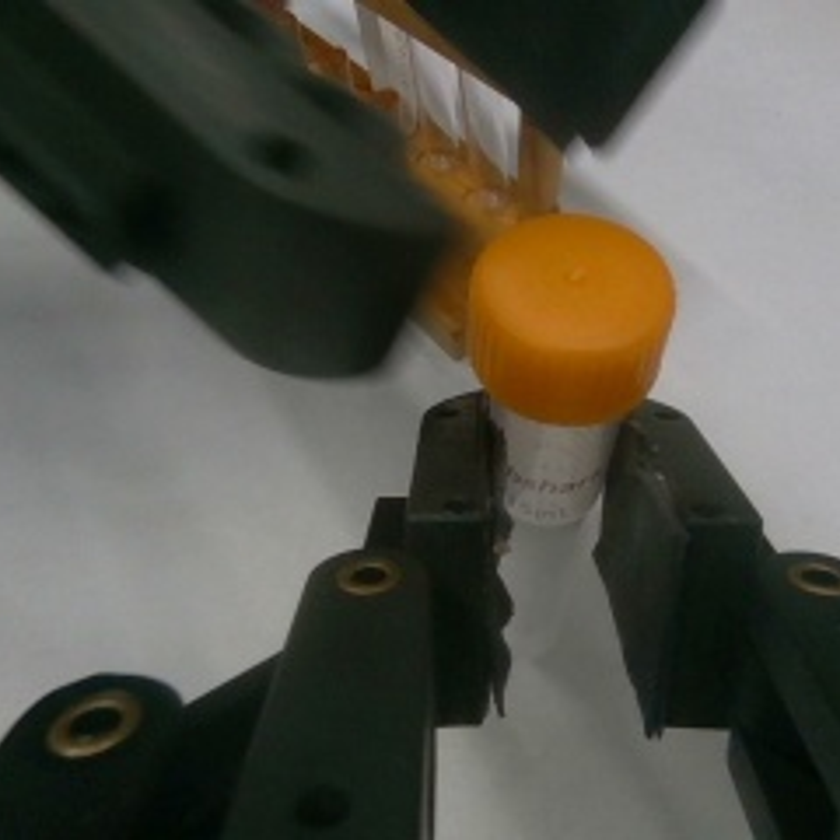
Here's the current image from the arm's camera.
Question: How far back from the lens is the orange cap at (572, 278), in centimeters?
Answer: 6.4 centimeters or so.

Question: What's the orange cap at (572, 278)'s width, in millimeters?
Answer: roughly 16 millimeters

